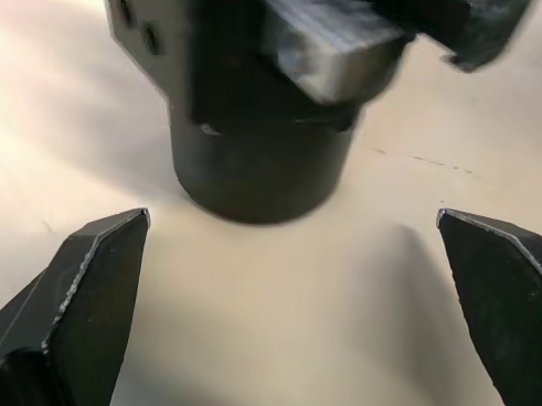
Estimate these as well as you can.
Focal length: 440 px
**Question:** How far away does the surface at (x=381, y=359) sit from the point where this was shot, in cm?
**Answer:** 9.3 cm

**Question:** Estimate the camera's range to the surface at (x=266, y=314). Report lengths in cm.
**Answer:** 9.6 cm

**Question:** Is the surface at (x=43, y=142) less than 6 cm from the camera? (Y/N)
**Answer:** N

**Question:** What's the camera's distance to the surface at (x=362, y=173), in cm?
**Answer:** 12.2 cm

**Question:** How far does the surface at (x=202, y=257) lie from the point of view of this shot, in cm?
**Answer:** 10.4 cm

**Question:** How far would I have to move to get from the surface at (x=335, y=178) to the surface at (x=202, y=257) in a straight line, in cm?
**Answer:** 3.8 cm

